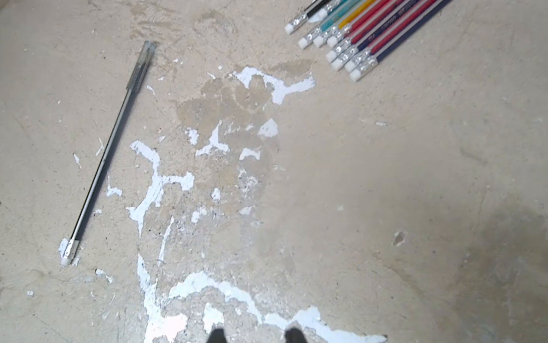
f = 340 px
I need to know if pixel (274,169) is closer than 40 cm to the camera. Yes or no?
Yes
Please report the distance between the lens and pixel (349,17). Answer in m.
0.254
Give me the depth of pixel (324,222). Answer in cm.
22.4
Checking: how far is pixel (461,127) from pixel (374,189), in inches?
2.5
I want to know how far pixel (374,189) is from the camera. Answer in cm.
22.1
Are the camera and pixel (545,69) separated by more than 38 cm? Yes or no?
No
